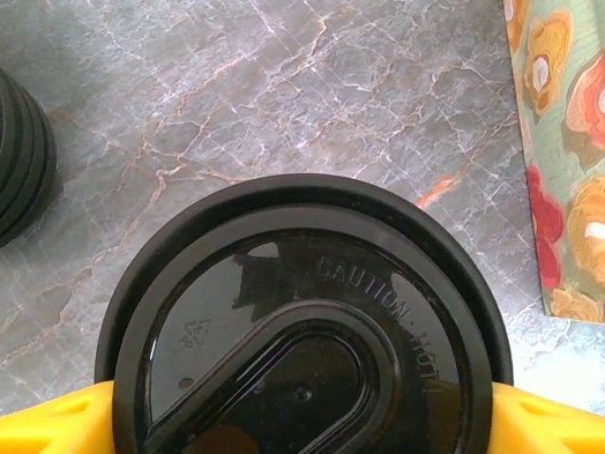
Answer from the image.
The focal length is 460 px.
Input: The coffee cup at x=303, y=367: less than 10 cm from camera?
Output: Yes
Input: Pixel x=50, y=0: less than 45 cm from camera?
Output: Yes
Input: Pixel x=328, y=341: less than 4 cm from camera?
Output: No
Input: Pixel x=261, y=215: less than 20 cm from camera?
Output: Yes
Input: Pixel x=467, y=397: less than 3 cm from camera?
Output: No
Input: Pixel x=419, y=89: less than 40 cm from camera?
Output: Yes
